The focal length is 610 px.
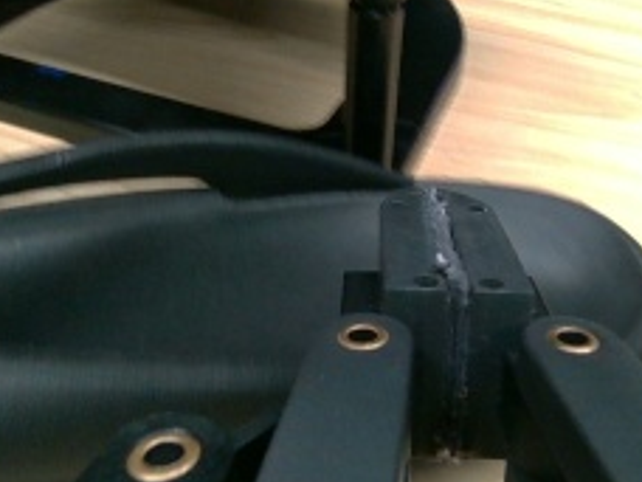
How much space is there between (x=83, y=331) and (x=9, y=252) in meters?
0.03

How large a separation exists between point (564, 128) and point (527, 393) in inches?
8.82

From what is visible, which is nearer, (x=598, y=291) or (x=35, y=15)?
(x=598, y=291)

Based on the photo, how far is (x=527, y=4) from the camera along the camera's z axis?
1.164 feet

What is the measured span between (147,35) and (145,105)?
8.5 centimetres

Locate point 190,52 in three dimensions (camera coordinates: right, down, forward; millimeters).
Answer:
(-64, -93, 306)

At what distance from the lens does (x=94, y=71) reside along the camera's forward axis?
0.957 feet

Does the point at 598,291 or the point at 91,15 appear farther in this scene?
the point at 91,15

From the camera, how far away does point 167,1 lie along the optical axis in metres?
0.34

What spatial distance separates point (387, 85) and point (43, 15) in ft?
0.76

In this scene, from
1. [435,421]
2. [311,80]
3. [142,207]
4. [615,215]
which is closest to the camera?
[435,421]

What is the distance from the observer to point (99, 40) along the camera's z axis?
0.31 meters

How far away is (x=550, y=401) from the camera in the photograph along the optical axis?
0.202 ft

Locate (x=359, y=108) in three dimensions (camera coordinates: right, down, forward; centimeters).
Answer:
(1.2, -4.2, 19.1)

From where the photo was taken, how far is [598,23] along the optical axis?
13.34 inches

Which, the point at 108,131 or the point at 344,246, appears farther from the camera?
the point at 108,131

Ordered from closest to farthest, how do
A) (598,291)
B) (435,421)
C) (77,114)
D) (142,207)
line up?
(435,421)
(598,291)
(142,207)
(77,114)

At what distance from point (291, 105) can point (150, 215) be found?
0.361 ft

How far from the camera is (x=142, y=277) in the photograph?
169 millimetres

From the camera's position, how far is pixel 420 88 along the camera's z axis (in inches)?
10.15

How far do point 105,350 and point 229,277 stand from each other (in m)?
0.04

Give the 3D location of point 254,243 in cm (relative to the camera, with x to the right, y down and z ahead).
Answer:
(-1.8, 0.1, 17.9)

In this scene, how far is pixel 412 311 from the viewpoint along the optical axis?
7.8 cm
